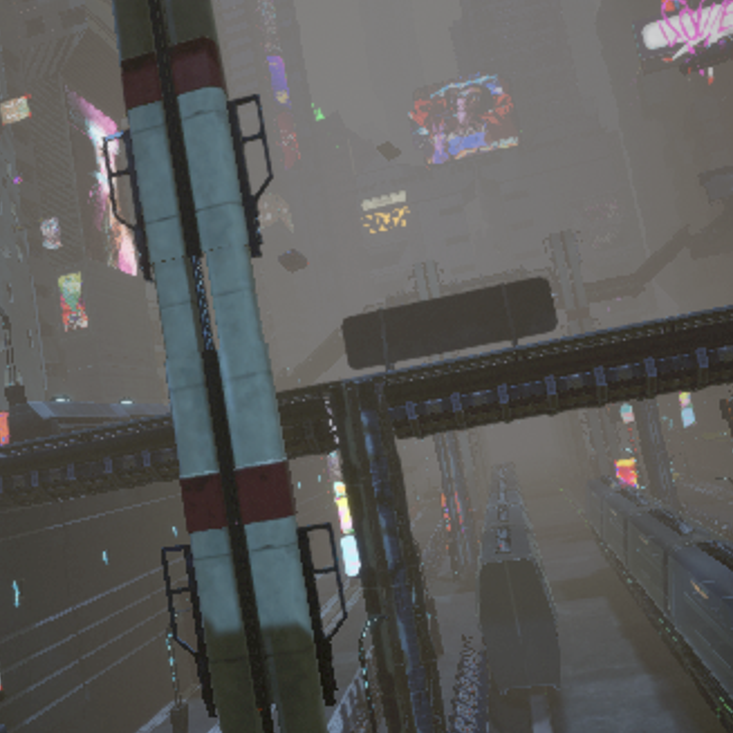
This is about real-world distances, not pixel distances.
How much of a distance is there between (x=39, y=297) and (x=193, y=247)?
4308cm

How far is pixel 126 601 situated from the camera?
30.6m

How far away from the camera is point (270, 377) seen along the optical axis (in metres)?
14.5

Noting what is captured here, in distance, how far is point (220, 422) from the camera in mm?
14201

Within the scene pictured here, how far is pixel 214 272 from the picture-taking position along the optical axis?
14.6 metres

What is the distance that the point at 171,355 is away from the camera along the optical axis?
1466 cm

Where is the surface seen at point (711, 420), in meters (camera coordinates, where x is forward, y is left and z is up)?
(80.24, -37.75, -5.91)

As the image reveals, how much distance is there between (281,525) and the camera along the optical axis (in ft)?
45.9

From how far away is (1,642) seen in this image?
75.6 ft

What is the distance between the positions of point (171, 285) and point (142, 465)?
1014 centimetres

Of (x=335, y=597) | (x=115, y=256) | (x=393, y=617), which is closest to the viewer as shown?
(x=393, y=617)

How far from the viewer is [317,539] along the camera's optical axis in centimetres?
6102

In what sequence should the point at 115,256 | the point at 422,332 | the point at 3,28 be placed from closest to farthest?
the point at 422,332 < the point at 3,28 < the point at 115,256

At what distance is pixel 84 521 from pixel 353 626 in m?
18.1

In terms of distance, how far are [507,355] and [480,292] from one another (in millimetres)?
4736

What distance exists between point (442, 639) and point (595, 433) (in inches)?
1606

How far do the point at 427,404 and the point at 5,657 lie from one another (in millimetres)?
16036

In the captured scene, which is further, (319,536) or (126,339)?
(319,536)

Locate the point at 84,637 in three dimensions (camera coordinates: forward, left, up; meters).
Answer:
(27.30, 10.90, -10.42)

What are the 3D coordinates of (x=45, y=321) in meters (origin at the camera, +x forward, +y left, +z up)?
(52.45, 23.90, 3.32)

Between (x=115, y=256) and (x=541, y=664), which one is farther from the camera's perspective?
(x=115, y=256)

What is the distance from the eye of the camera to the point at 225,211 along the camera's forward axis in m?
14.6

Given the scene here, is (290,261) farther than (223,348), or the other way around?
(290,261)
